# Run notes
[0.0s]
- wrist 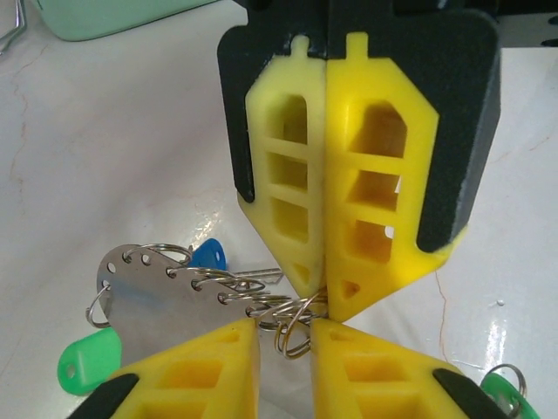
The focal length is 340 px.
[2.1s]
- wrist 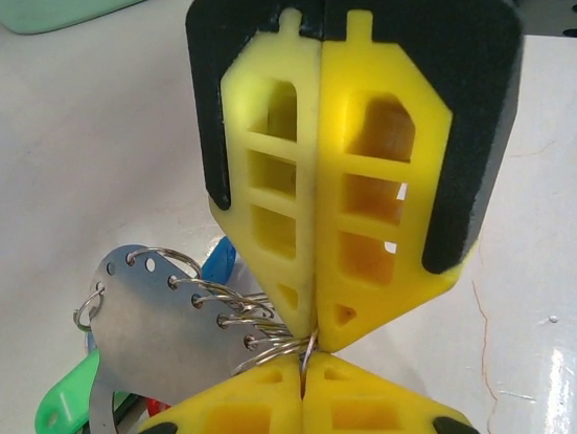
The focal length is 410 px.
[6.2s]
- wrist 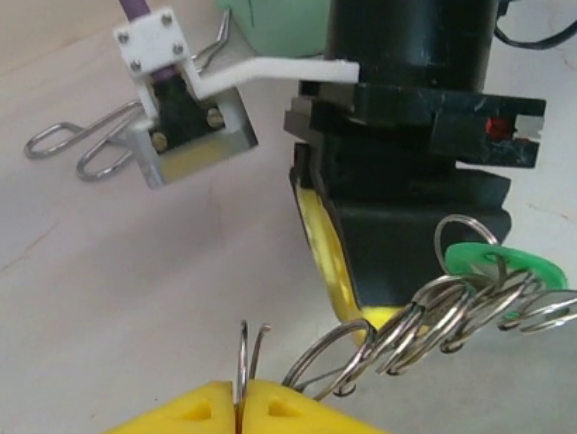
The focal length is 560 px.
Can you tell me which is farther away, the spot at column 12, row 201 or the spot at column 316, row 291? Of the spot at column 12, row 201 and the spot at column 316, row 291, the one sitting further away is the spot at column 12, row 201.
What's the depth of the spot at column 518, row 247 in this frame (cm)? Looking through the camera, the spot at column 518, row 247 is about 28.7 cm away.
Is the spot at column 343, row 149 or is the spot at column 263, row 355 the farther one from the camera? When the spot at column 343, row 149 and the spot at column 263, row 355 are compared by camera distance, the farther is the spot at column 263, row 355.
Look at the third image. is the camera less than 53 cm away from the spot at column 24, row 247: yes
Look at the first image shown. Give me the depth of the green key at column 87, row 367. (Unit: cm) Looking through the camera, the green key at column 87, row 367 is about 14.4 cm away.
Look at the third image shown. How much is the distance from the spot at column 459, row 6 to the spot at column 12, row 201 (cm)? The segment joining the spot at column 459, row 6 and the spot at column 12, row 201 has a length of 32.0 cm.
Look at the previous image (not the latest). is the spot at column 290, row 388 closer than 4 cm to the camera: no
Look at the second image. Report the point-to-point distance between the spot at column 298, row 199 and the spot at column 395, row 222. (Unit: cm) Measured point to point, the spot at column 298, row 199 and the spot at column 395, row 222 are 1.7 cm apart.
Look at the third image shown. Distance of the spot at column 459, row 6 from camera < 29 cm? yes
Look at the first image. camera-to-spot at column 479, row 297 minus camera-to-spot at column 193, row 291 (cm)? Seen from the camera, the spot at column 479, row 297 lies further off than the spot at column 193, row 291 by about 6.1 cm.
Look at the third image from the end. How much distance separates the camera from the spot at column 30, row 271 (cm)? The scene depth at the spot at column 30, row 271 is 18.6 cm.
